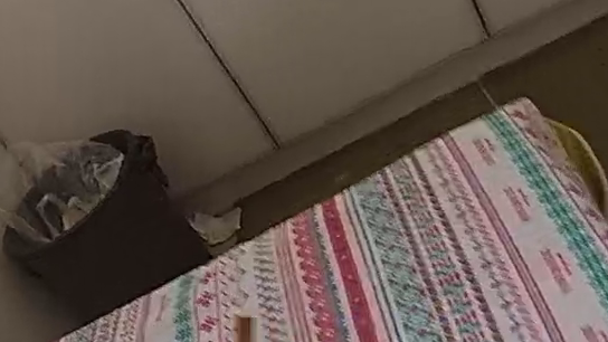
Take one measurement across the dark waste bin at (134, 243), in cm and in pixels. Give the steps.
Actual span ~ 24.3 cm
Opposite edges: (21, 266), (167, 191)
Apparent span = sqrt((167 - 21)**2 + (266 - 191)**2) = 164 px
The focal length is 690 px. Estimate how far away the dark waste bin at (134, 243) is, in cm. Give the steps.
Depth = focal length * actual span / apparent span = 690 * 24.3 / 164 = 102.2 cm
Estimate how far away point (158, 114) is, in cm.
111.4
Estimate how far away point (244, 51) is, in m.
1.065
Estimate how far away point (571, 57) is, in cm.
107.7
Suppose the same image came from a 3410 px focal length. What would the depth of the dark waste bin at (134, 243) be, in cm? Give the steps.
Depth = focal length * actual span / apparent span = 3410 * 24.3 / 164 = 505.3 cm
